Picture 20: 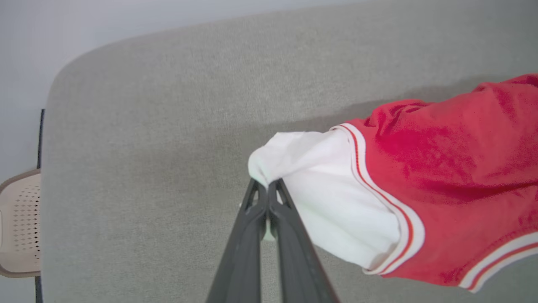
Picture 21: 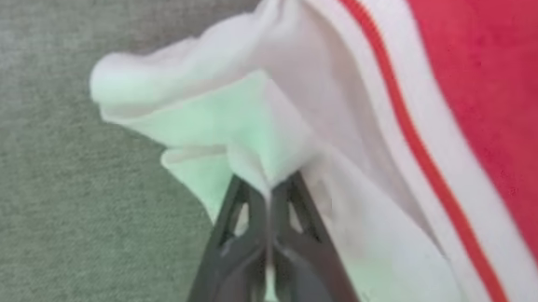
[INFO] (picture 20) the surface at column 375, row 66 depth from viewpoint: 28.7 cm
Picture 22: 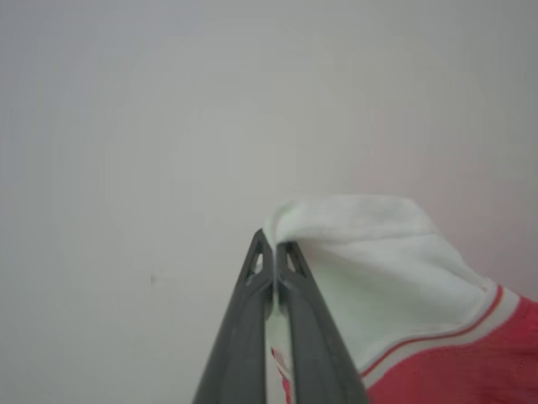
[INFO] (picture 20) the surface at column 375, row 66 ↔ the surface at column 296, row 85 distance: 11.8 cm
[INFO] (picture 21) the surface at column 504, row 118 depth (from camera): 12.1 cm
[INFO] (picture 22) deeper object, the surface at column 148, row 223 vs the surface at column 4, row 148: The surface at column 4, row 148
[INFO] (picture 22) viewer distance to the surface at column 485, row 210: 25.1 cm
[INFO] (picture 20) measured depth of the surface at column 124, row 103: 28.0 cm
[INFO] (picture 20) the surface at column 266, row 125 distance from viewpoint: 26.4 cm
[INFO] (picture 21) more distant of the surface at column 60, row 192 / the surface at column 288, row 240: The surface at column 60, row 192
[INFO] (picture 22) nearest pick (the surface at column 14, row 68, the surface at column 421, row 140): The surface at column 421, row 140
